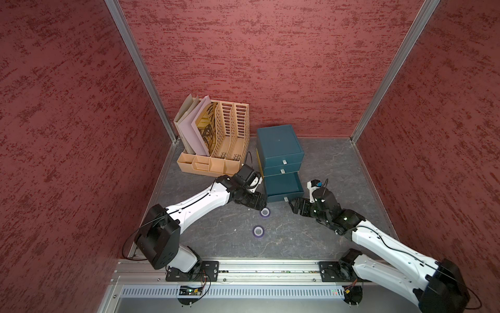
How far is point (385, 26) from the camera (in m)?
0.78
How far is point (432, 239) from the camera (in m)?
0.72
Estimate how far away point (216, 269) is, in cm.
75.6
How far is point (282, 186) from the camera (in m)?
1.00
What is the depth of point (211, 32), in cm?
79.6
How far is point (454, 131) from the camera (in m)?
0.64
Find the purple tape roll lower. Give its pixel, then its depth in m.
(258, 231), 0.857 m
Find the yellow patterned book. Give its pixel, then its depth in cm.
(206, 122), 99.1 cm
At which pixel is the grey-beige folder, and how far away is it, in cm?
(189, 105), 94.7 cm
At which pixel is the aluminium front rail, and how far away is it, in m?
(237, 279), 0.748 m
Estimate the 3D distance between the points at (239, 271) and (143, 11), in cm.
110.6
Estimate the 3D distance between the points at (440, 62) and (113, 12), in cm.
124.3
